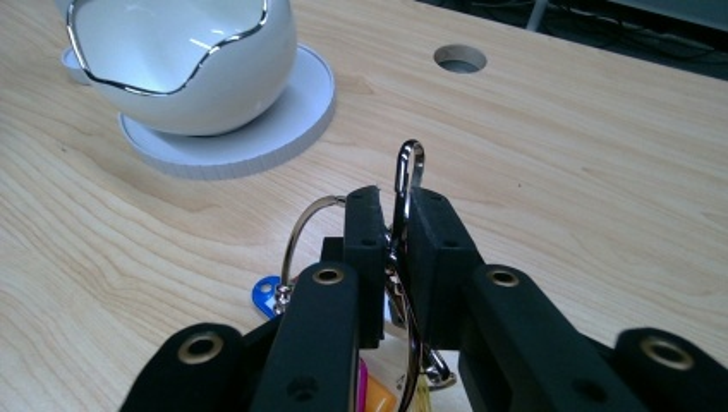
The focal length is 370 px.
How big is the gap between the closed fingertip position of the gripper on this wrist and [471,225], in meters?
0.14

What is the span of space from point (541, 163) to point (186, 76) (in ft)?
0.89

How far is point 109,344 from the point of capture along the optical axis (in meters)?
0.19

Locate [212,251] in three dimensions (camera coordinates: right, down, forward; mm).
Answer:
(-92, 28, 226)

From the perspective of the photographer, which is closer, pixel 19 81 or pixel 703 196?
pixel 703 196

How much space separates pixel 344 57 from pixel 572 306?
0.915 feet

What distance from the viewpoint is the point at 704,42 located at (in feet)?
5.23

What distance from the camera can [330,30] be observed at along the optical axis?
0.38 meters

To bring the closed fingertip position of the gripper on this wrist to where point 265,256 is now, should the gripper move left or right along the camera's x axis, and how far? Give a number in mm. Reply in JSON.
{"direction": "left", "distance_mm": 68}

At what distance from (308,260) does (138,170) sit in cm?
14.7

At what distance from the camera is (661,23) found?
1.62m

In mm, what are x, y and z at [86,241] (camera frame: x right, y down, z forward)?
(-173, 22, 231)

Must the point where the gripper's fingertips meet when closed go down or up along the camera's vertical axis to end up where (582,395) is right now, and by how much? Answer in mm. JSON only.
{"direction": "down", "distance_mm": 17}

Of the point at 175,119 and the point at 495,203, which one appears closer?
the point at 175,119

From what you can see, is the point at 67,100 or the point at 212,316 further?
the point at 67,100

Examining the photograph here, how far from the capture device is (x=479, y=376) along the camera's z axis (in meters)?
0.07

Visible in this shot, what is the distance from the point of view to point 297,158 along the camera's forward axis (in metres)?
0.27

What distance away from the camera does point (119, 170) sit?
266 millimetres

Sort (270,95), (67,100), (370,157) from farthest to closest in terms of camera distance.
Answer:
(67,100), (370,157), (270,95)

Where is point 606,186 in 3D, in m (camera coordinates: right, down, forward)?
(0.168, -0.013, 0.256)

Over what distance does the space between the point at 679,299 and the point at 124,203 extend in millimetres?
343

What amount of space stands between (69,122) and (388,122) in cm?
25.7

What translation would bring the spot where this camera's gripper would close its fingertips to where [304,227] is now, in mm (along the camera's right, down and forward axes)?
(-46, 7, 125)

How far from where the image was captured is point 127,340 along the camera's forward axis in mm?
195

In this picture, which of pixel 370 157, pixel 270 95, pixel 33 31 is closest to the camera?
pixel 270 95

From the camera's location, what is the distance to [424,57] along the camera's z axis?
352 mm

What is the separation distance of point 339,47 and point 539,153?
8.35 inches
